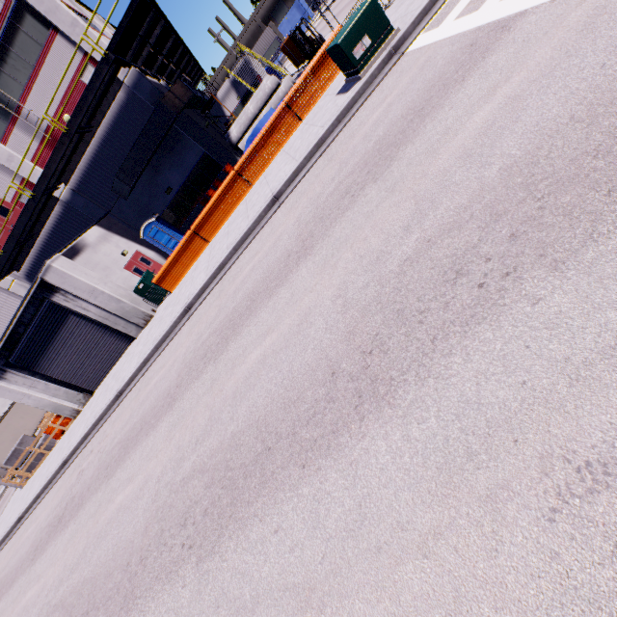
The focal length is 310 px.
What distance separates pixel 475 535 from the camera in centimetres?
196

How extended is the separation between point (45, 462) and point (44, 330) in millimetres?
8978

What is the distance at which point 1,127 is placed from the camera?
1711 cm

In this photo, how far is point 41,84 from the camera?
1644 cm

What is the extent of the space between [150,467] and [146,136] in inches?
706

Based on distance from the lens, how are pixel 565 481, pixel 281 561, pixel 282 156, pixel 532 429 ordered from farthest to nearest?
pixel 282 156 → pixel 281 561 → pixel 532 429 → pixel 565 481

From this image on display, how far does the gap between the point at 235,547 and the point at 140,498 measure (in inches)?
150

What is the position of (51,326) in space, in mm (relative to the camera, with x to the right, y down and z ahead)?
(-12941, 898, 15539)

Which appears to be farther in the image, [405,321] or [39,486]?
[39,486]

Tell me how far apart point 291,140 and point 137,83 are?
11477mm

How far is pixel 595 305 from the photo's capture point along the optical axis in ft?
6.93

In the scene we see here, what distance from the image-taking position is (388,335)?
134 inches

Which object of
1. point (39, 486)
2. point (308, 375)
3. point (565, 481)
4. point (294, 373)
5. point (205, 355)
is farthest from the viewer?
point (39, 486)

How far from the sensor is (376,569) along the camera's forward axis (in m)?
2.29

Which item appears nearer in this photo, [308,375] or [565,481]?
[565,481]

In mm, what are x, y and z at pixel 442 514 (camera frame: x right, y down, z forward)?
(933, 1439, 2156)

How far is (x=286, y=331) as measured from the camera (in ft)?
16.9

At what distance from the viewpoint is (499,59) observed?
4559 mm

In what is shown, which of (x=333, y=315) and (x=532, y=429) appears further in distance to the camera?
(x=333, y=315)

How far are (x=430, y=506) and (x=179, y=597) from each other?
11.7ft

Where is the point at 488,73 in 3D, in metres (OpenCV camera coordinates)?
(2.68, -3.49, 4.59)

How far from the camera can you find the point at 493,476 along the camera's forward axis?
2.05m

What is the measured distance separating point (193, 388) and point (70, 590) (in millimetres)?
4655
